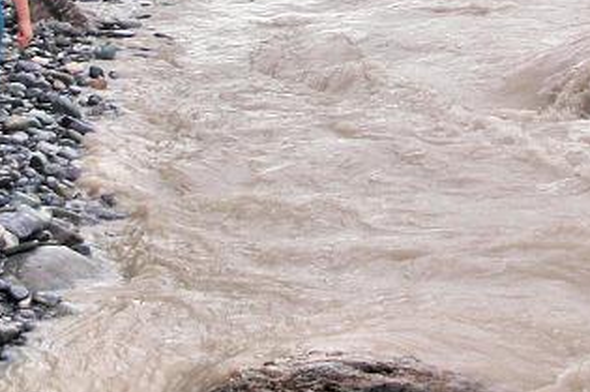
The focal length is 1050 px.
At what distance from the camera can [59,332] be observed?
4672 millimetres

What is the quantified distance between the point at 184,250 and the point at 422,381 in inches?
73.8

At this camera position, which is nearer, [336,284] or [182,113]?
[336,284]

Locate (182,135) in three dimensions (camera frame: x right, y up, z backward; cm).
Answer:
(-82, 44, -760)

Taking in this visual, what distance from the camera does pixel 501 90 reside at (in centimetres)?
857

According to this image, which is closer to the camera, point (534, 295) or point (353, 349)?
point (353, 349)

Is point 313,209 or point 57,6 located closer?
point 313,209

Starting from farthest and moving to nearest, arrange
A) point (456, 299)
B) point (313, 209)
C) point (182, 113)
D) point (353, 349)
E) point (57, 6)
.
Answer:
point (57, 6)
point (182, 113)
point (313, 209)
point (456, 299)
point (353, 349)

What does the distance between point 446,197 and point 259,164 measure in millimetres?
1330

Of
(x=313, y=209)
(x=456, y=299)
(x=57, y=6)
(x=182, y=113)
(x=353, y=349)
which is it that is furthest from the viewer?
(x=57, y=6)

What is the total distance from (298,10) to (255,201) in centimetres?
573

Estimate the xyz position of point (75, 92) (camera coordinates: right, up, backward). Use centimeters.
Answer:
(-171, 80, -811)

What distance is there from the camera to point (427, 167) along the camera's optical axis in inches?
274

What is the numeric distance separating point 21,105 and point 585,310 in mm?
4249

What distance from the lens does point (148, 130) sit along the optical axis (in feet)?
24.9

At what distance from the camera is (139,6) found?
11.5m

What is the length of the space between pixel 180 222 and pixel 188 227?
92mm

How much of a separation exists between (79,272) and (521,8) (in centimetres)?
742

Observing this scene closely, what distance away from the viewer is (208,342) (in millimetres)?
4721

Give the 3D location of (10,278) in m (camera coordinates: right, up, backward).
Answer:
(-1.35, -0.39, -5.00)

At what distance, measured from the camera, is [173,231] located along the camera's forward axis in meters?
5.91

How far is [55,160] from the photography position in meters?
6.55

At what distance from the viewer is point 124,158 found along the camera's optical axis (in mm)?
6936
